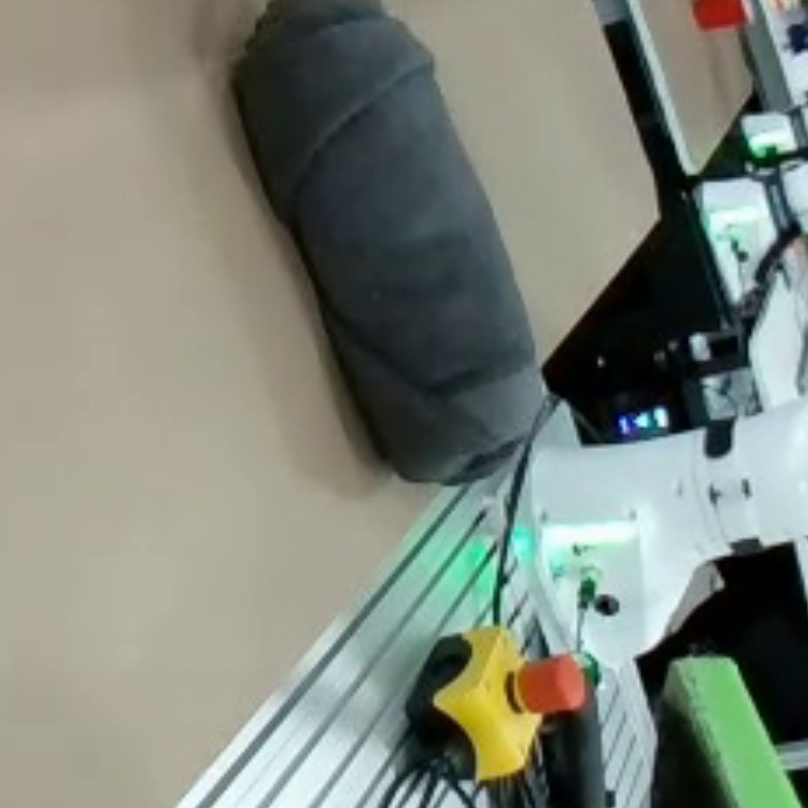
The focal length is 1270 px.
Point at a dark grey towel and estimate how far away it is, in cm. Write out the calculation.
Pixel: (372, 183)
Edge pixels: (306, 264), (485, 192)
Size in the image = sqrt((485 - 306)**2 + (264 - 192)**2) = 193 px
Actual size ~ 7.8 cm
Depth = focal length * actual size / size in the image = 1270 * 7.8 / 193 = 51.3 cm
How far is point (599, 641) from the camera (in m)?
1.037
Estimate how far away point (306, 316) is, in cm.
51.6
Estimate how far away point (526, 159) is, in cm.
81.4
